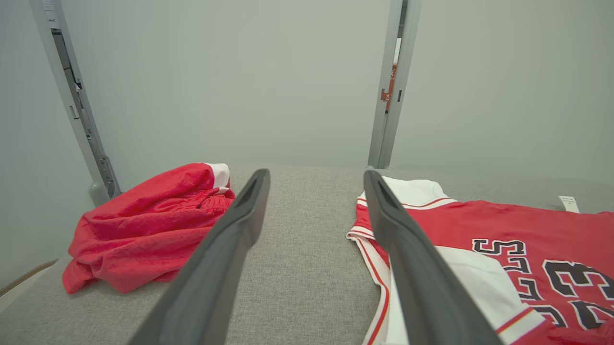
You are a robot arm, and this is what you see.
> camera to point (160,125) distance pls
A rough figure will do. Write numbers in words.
seven hundred eighty-nine millimetres
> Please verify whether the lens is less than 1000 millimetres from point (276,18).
yes
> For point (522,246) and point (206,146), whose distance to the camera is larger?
point (206,146)
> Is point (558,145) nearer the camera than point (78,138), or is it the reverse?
point (78,138)
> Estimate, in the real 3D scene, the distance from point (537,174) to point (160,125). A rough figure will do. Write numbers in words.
one thousand three hundred forty-seven millimetres
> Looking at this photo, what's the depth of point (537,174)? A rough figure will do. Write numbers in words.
eight hundred nine millimetres
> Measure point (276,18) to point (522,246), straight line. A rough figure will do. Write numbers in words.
seven hundred eighteen millimetres
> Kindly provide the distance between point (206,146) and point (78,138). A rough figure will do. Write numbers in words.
three hundred thirty-eight millimetres
